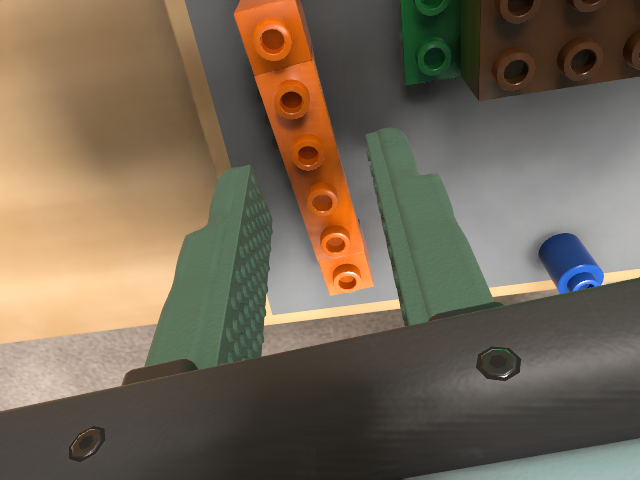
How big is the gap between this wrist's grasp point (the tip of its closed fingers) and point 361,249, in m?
0.03

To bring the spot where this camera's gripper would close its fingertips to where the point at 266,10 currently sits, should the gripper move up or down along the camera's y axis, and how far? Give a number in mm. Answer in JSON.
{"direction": "up", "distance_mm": 38}

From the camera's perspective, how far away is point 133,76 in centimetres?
16.5

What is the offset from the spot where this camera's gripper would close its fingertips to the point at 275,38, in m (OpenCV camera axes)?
(-0.010, -0.033, -0.020)

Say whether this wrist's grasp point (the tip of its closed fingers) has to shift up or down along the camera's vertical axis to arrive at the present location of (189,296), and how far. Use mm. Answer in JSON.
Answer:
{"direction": "down", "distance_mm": 29}

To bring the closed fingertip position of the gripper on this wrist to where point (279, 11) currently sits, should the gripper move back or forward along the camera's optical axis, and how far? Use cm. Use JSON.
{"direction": "back", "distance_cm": 2.3}

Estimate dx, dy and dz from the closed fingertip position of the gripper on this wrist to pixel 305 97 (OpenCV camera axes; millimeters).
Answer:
(-3, -19, -15)

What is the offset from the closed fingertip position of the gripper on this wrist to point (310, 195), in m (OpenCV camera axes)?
(-0.002, 0.005, 0.003)

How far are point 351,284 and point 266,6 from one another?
9.0 cm

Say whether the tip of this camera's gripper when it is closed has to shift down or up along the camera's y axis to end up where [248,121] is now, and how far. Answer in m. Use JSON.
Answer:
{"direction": "up", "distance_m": 0.019}

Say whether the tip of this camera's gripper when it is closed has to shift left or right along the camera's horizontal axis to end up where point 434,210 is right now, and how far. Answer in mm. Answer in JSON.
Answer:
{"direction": "right", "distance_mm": 24}

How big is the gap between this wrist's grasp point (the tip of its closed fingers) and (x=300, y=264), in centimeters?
5.4

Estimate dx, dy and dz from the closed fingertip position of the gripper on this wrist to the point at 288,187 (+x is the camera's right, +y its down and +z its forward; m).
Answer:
(-0.010, 0.000, 0.027)

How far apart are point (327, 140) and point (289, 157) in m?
0.01

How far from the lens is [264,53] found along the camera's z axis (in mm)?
130

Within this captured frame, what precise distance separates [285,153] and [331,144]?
1.3cm

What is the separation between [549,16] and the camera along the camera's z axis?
0.408ft

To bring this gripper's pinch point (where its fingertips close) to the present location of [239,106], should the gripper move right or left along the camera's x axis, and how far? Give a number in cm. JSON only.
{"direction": "left", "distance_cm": 2.4}

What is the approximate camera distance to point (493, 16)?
0.12 metres

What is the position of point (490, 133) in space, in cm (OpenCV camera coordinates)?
(5.5, -3.4, 16.9)
